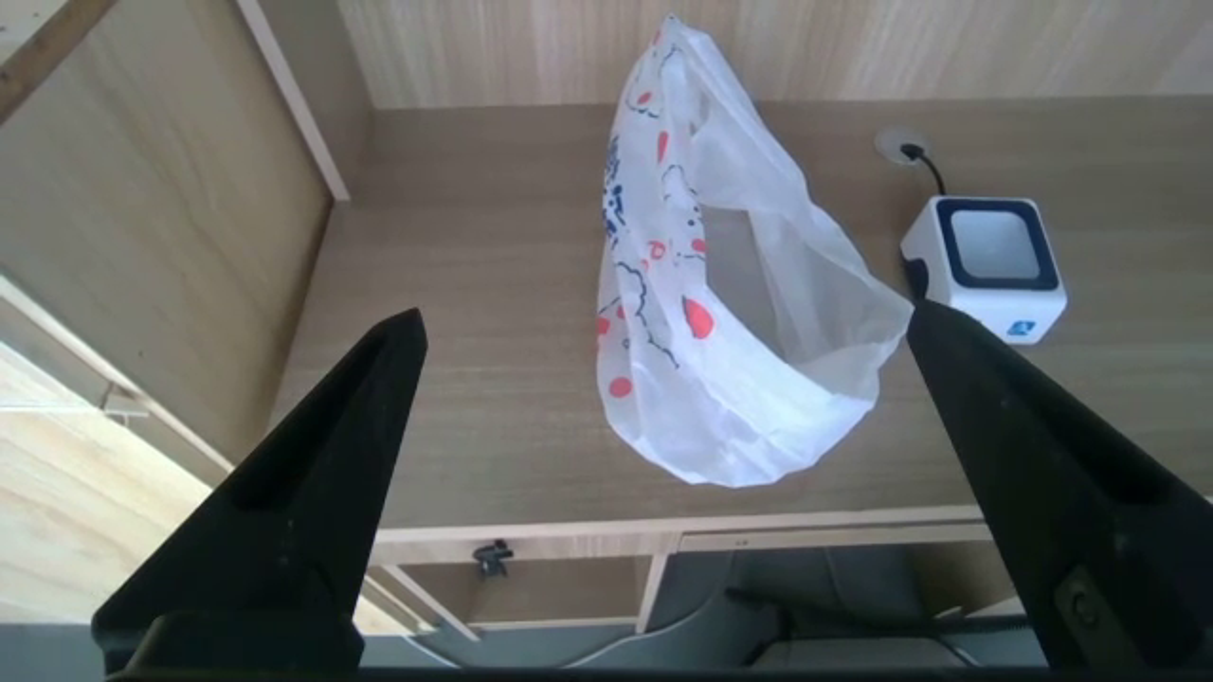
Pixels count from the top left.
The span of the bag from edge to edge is 0.265 m.
